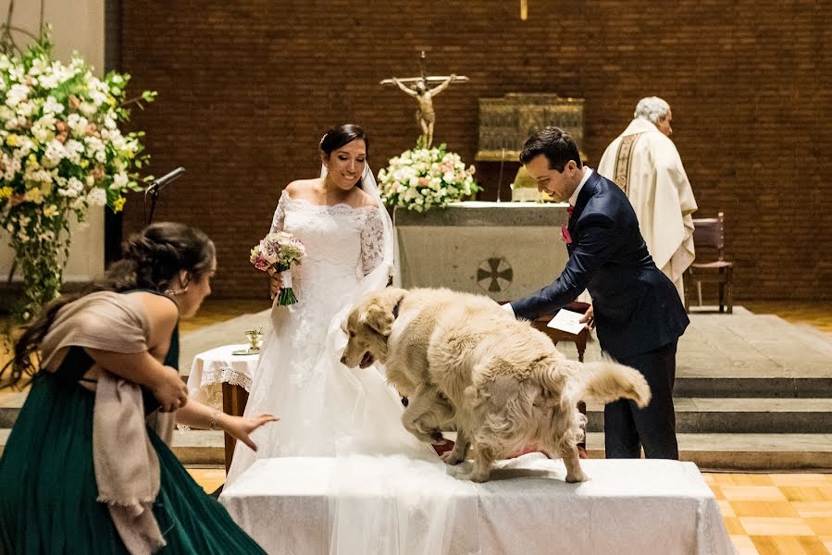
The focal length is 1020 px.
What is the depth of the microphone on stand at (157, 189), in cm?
494.9
